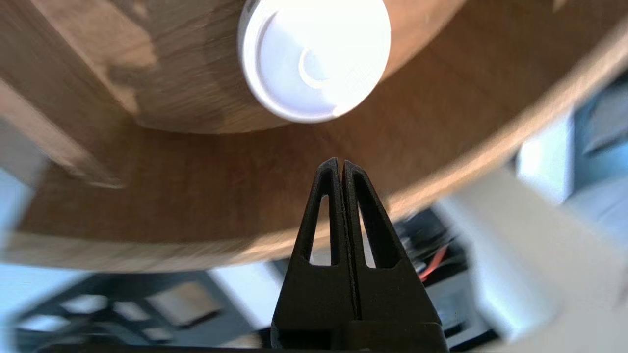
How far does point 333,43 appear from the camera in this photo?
0.17m

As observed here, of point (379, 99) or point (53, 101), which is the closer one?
point (53, 101)

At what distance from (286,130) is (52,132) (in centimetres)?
14.1

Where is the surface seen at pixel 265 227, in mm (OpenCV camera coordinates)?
(-27, 27, 183)

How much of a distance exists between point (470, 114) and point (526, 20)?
0.204 feet

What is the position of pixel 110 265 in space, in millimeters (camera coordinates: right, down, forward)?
(-97, 41, 154)

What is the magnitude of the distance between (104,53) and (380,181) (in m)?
0.19

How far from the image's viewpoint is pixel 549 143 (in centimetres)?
30.7

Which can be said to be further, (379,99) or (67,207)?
(379,99)

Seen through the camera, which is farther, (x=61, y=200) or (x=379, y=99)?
(x=379, y=99)

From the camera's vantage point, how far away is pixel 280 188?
0.21 m

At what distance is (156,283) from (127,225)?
0.19 metres

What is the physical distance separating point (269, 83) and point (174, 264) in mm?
109

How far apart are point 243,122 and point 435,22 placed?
0.527ft

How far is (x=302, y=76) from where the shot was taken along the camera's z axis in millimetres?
176

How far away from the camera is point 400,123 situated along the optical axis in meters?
0.21

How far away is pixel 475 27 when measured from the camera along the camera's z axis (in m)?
0.21

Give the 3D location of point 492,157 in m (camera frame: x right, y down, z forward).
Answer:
(0.101, -0.014, 0.178)

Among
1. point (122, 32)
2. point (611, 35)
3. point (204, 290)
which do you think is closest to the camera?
point (611, 35)

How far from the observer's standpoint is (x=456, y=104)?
196 millimetres

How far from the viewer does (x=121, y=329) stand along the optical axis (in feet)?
1.09

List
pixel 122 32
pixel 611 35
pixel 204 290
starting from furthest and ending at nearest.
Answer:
1. pixel 204 290
2. pixel 122 32
3. pixel 611 35

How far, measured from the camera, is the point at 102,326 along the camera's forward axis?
1.071ft
